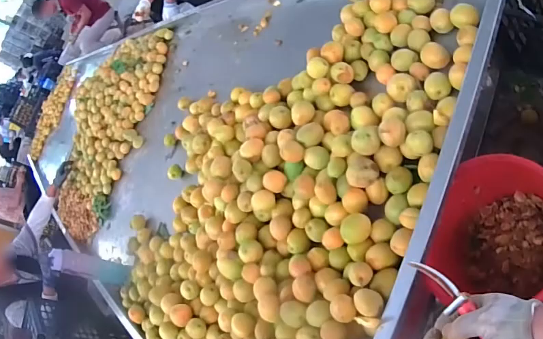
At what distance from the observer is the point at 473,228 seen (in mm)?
828

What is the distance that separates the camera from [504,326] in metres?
0.311

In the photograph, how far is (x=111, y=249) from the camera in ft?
4.657

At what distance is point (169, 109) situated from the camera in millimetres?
1420

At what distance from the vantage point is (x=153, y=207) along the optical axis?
1274 mm

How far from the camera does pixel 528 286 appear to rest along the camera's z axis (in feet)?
2.183

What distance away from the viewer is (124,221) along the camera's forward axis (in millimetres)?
1432

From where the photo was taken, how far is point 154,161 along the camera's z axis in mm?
1381

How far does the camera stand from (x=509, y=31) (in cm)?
86.5
